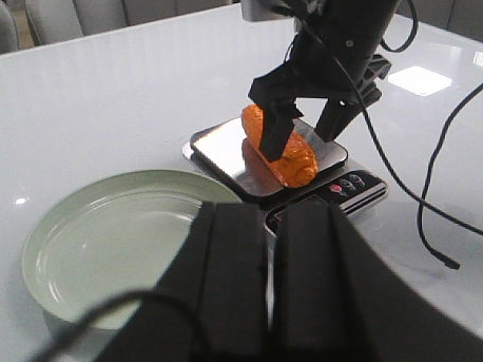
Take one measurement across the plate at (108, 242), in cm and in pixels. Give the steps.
True size ~ 18.5 cm
Opposite edges: (42, 306), (180, 171)
Size in the image = sqrt((180 - 42)**2 + (306 - 171)**2) = 193 px
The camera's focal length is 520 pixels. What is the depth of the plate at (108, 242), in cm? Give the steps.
Depth = focal length * true size / size in the image = 520 * 18.5 / 193 = 49.8 cm
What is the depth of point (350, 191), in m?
0.532
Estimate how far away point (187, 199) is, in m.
0.534
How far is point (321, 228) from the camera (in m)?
0.103
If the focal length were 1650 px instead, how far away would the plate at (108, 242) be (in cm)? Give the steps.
Depth = focal length * true size / size in the image = 1650 * 18.5 / 193 = 158.2 cm
